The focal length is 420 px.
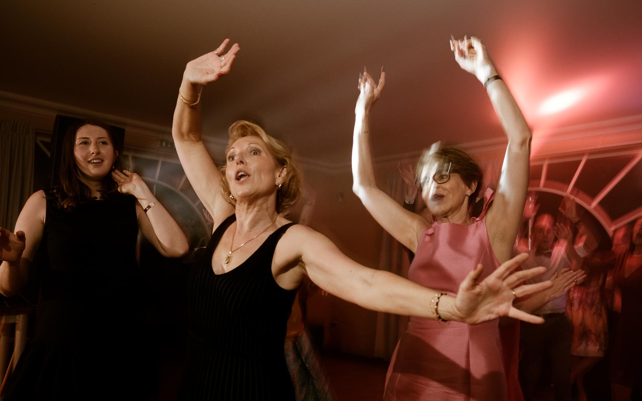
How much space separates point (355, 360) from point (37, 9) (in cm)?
535

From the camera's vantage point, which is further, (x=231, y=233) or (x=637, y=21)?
(x=637, y=21)

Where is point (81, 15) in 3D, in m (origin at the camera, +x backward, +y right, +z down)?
(-2.81, -1.60, -1.24)

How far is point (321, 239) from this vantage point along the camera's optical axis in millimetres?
1118

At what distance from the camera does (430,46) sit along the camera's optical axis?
2.95 meters

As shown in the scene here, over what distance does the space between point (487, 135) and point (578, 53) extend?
6.64 feet

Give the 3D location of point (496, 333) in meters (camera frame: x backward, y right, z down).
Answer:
(-1.43, 0.60, 0.46)

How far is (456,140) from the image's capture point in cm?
518

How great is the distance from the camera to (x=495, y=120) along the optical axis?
14.5 feet

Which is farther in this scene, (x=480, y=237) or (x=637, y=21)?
(x=637, y=21)

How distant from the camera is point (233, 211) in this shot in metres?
1.51

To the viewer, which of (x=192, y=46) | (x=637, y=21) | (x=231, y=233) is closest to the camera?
(x=231, y=233)

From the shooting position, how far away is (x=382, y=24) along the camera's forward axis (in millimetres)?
2696

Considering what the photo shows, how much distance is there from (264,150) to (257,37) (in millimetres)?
1894

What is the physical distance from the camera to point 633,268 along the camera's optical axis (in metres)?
4.10

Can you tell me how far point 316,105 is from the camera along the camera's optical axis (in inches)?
168

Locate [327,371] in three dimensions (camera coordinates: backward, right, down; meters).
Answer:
(-5.28, 0.08, 2.17)

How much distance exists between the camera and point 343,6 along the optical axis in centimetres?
252

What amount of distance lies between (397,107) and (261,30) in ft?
5.89

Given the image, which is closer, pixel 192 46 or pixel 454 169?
pixel 454 169

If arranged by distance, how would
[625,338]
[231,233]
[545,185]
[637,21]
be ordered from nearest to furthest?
[231,233]
[637,21]
[625,338]
[545,185]

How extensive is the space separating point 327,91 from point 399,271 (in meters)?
3.03

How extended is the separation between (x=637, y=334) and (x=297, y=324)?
144 inches
